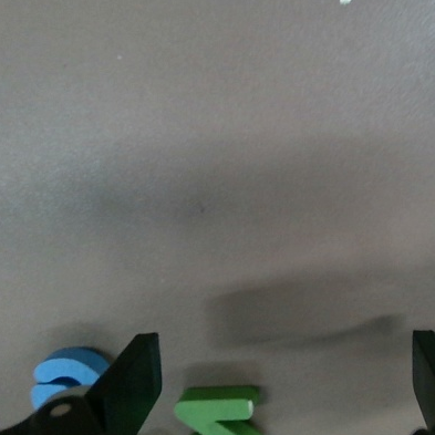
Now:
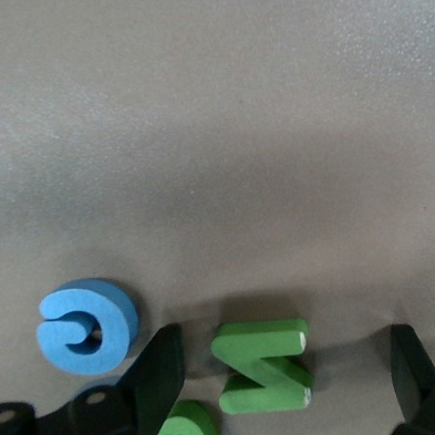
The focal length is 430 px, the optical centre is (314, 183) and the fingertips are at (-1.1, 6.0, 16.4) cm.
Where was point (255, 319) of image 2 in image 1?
[213, 385]
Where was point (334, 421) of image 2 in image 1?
out of view
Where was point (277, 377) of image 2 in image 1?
out of view
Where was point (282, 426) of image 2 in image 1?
out of view
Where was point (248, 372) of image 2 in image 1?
[205, 432]
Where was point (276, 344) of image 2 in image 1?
[228, 410]
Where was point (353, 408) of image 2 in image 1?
out of view
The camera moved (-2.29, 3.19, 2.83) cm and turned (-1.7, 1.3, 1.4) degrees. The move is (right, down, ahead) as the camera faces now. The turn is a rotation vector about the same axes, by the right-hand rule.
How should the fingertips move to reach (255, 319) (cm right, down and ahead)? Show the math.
Match in image 1: (213, 385)
Lens distortion: small
With the camera's turn undone = (213, 385) rotated by (1.7, -1.3, -1.4) degrees = (209, 373)
Parallax in y = 373 - 319 = 54 px
Pixels from centre = 373 - 183 = 190 px
Depth = (focal length * move down - pixels from centre * move ahead) / parallax = (430 * 3.19 - 190 * 2.83) / 54 = (1371.7 - 537.7) / 54 = 834 / 54 = 15.4 cm
Right of the camera = (x - centre x) * depth / focal length = (255 - 314) * 15.4 / 430 = -2.1 cm
Down from the camera = (y - centre y) * depth / focal length = (319 - 183) * 15.4 / 430 = 4.9 cm
Offset = (right, down, depth) - fingertips = (-2.1, 4.9, 15.4) - (-1.1, 6.0, 16.4) = (-1.0, -1.1, -1.0) cm
Between the fingers? maybe
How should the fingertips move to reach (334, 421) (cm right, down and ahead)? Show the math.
Match in image 1: out of view, so can't triangulate
Estimated depth ~ 15.4 cm
Right of the camera = (x - centre x) * depth / focal length = (334 - 314) * 15.4 / 430 = 0.7 cm
Down from the camera = (y - centre y) * depth / focal length = (421 - 183) * 15.4 / 430 = 8.5 cm
Offset = (right, down, depth) - fingertips = (0.7, 8.5, 15.4) - (-1.1, 6.0, 16.4) = (1.8, 2.5, -1.0) cm
Between the fingers? no
